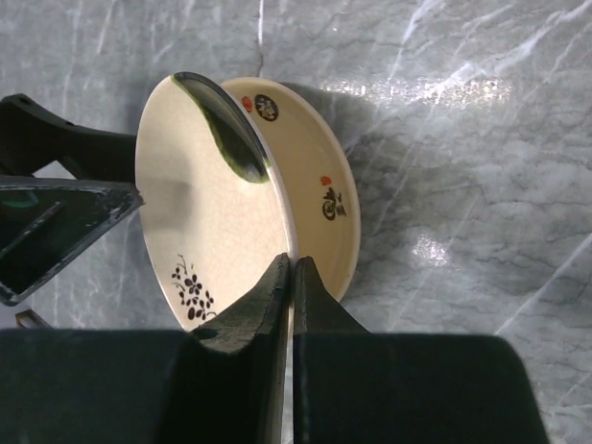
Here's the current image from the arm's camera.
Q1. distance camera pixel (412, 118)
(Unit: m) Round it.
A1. 0.17

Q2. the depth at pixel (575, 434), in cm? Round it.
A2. 16

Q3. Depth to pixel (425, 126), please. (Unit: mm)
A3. 169

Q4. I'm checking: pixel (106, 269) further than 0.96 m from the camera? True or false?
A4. False.

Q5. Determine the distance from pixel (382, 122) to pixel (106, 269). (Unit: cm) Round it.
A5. 34

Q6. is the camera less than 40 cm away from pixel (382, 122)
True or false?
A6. True.

